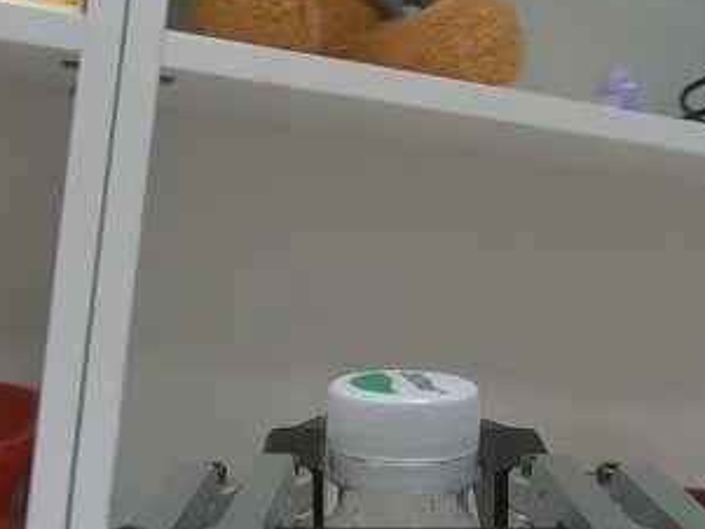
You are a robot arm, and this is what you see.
Prompt: Find the depth of point (237,394). (Unit: centimeters) Format: JSON
Response: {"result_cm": 72}

Prompt: What's the depth to point (596,40), in centimeters? Format: JSON
Response: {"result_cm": 77}

Prompt: How far back from point (523,146) is point (418,237) along the optical axis, in centimeters? Format: JSON
Response: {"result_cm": 12}

Prompt: Range to point (183,134), in centimeters? Format: JSON
Response: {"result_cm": 69}

Prompt: Give the depth of point (528,80) relative to the camera. (Unit: centimeters) Format: JSON
Response: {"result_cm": 75}

Prompt: Estimate the distance from the camera to point (139,382). (Unit: centimeters) Format: JSON
Response: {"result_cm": 70}

